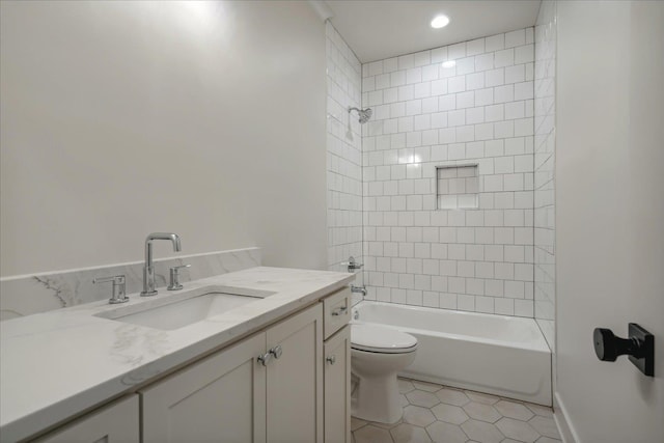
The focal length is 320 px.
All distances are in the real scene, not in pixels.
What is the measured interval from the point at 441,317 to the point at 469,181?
124 cm

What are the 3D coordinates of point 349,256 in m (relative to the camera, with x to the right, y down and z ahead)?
(0.15, 0.31, 2.88)

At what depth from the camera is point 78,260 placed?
975 millimetres

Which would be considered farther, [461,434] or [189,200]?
[461,434]

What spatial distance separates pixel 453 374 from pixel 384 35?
273 centimetres

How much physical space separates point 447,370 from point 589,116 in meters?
1.79

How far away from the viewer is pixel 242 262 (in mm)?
1572

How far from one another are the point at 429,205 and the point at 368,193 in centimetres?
60

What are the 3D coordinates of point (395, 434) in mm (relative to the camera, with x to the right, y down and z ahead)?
(348, 1161, 1764)

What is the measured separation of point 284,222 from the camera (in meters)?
1.99

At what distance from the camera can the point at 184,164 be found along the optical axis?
133cm

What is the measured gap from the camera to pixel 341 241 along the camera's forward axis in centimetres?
276

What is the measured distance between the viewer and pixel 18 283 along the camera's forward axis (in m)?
0.82

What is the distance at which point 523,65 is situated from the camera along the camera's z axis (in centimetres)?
264

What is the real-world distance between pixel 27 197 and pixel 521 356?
256cm

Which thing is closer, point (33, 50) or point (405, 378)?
point (33, 50)

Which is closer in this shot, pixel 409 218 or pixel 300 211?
pixel 300 211

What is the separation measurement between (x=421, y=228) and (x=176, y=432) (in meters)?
2.65

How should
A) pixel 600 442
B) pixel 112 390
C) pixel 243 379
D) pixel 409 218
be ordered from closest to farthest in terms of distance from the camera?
pixel 112 390 < pixel 243 379 < pixel 600 442 < pixel 409 218

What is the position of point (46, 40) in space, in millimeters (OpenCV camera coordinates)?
(-807, -510, 912)

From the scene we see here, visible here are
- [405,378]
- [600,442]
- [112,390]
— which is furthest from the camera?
[405,378]

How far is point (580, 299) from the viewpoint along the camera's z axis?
1386mm

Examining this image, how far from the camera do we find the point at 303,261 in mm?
2170
